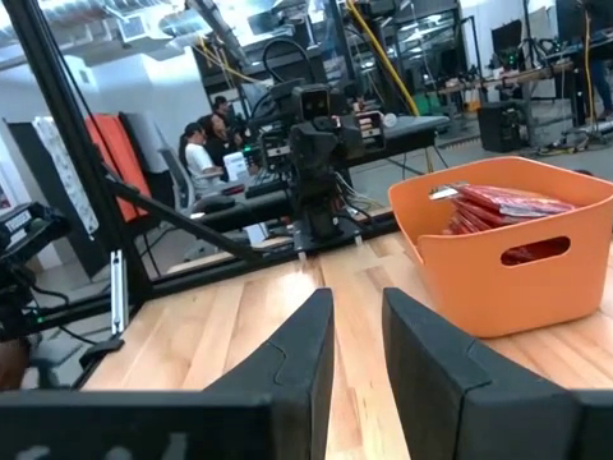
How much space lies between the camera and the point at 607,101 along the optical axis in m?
4.002

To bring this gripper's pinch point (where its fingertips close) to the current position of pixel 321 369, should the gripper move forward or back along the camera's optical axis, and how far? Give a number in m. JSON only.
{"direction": "back", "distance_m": 0.037}

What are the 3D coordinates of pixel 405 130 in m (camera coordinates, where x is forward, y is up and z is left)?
(1.084, 0.261, -0.262)

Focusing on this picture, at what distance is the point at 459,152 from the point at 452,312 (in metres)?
4.636

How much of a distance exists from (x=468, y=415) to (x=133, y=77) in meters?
5.055

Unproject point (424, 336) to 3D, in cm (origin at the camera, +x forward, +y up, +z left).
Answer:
(7.8, -2.0, -2.3)

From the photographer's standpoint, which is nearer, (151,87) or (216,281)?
(216,281)

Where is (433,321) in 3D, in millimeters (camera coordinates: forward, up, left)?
(83, -19, -26)

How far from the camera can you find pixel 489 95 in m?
4.625

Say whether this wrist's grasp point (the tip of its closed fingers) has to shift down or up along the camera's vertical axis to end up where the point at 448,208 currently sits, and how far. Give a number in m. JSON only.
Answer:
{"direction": "up", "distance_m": 0.051}

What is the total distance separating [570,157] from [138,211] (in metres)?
4.120

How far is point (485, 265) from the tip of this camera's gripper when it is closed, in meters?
0.287

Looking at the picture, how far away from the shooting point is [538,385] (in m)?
0.059

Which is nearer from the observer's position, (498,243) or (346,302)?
(498,243)

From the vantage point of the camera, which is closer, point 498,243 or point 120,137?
point 498,243

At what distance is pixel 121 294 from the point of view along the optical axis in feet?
2.334

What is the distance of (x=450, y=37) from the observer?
4500 millimetres

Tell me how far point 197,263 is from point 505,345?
68.4cm

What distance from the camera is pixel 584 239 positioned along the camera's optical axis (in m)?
0.344

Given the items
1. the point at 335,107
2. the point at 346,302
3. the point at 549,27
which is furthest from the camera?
the point at 549,27

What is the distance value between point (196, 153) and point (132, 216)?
293.2cm

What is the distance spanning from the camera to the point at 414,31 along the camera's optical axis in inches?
175.79

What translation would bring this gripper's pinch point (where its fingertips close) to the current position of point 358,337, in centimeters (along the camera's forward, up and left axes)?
(35.7, -10.3, -4.4)

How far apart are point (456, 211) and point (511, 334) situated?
0.186 meters

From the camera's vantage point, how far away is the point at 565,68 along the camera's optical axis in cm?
386.6

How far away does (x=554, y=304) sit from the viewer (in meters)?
0.370

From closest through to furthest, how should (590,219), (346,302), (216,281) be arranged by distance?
1. (590,219)
2. (346,302)
3. (216,281)
